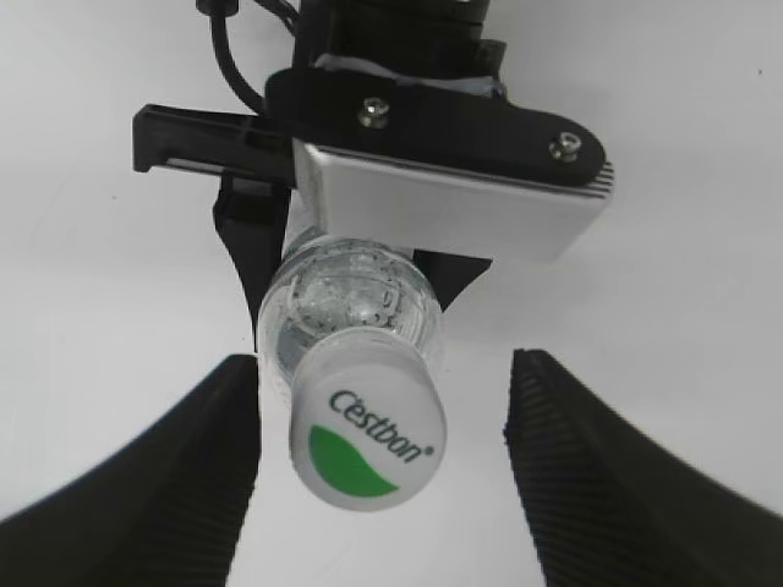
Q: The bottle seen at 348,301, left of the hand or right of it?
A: The answer is left.
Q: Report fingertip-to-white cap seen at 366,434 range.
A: About 10 mm straight-line.
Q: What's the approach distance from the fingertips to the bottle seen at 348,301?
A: I'd say 55 mm.
